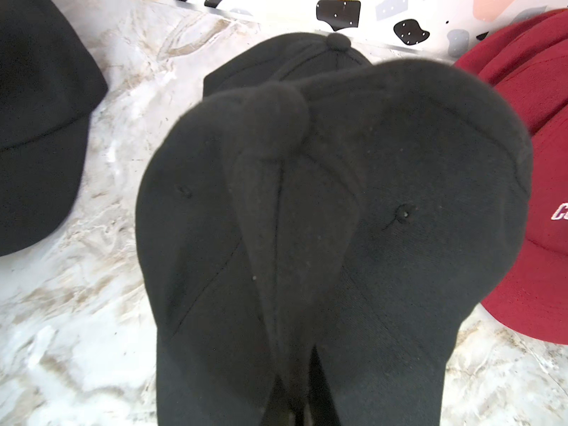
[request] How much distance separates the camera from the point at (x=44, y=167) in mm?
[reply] 220 millimeters
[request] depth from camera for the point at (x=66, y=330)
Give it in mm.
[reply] 196 millimeters
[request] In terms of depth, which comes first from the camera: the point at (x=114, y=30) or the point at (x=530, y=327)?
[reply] The point at (x=530, y=327)
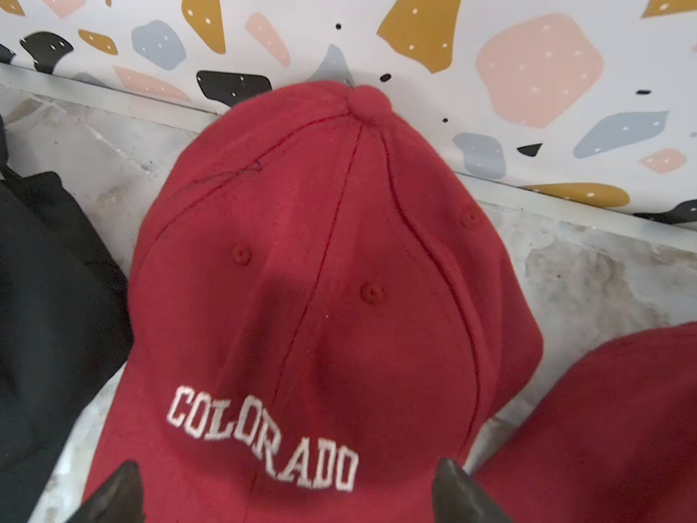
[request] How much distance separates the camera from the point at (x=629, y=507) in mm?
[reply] 147 millimeters
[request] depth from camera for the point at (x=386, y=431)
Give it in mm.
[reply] 128 millimeters
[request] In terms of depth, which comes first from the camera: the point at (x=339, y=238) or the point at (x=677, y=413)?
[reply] The point at (x=339, y=238)
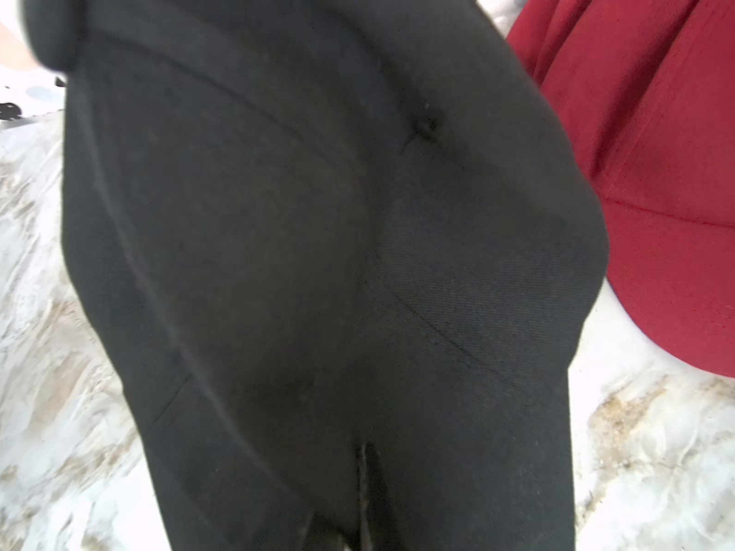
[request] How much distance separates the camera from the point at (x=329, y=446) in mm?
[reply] 92 millimeters
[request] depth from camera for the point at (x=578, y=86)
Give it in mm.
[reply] 186 millimeters
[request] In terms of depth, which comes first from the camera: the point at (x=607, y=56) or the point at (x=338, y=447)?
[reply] The point at (x=338, y=447)
